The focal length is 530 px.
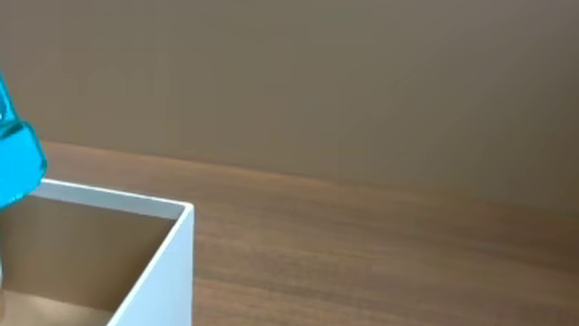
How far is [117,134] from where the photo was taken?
648 millimetres

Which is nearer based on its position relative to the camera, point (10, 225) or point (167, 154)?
point (10, 225)

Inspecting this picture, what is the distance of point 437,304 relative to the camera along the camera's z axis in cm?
43.3

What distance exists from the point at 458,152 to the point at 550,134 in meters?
0.10

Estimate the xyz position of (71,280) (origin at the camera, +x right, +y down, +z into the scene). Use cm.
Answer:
(-15.7, 8.4, 36.7)

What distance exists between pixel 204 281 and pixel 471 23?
0.37 meters

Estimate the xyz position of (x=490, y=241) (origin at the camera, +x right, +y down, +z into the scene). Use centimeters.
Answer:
(20.3, 8.0, 53.8)

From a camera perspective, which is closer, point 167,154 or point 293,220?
point 293,220

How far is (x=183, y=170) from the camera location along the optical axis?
62.0 cm

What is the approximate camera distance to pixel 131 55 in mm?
605

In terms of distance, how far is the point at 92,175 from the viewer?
0.59 m

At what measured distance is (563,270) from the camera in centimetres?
50.3

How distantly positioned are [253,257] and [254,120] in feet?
0.67

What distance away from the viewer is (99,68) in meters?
0.61

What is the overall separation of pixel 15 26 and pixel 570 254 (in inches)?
25.90

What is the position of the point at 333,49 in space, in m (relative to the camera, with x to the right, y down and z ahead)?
(0.047, -0.123, 0.577)

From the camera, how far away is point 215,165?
2.111ft

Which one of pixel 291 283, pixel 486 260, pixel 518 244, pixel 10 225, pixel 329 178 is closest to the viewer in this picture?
pixel 10 225

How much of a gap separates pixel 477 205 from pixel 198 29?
375mm

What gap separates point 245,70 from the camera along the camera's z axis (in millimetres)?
597

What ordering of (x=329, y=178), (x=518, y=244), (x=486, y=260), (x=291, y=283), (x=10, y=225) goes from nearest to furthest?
(x=10, y=225) → (x=291, y=283) → (x=486, y=260) → (x=518, y=244) → (x=329, y=178)

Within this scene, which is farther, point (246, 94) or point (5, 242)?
point (246, 94)

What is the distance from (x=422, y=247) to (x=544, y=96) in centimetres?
21.7
